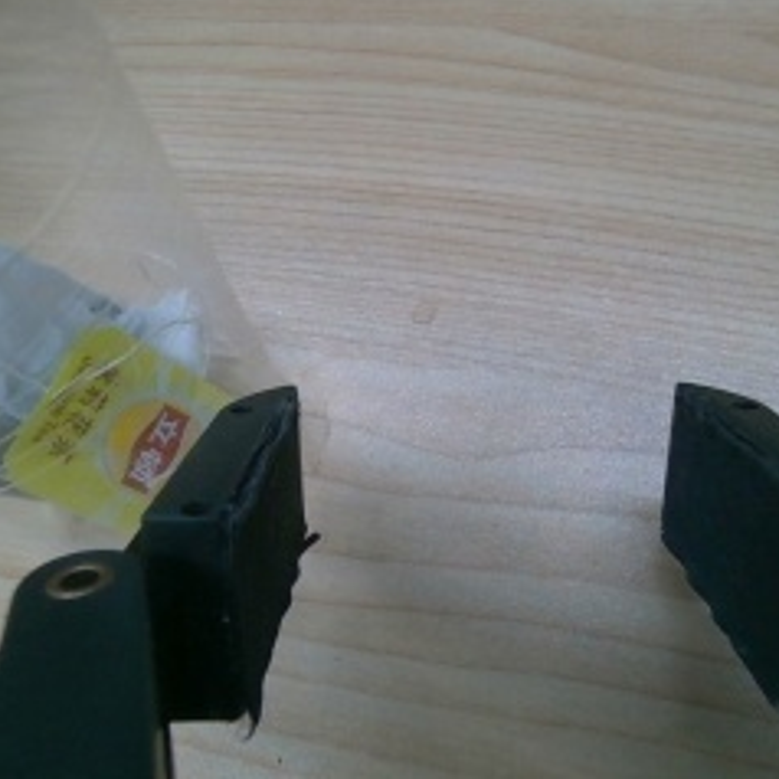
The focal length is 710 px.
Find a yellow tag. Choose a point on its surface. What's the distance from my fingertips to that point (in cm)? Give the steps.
Where the fingertips would meet: at (480, 427), depth ≈ 11.2 cm
Yellow tag: at (109, 430), depth ≈ 11.1 cm
Forward = object depth − fingertip depth = 11.1 − 11.2 = -0.1 cm
Right of the fingertips ≈ -5.8 cm
Down from the fingertips ≈ 0.0 cm
Straight-line distance = √(forward² + right² + down²) = √((-0.1)² + (-5.8)² + 0.0²) = 5.8 cm
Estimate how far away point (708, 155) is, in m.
0.15
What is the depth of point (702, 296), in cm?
13.3
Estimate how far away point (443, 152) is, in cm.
16.1
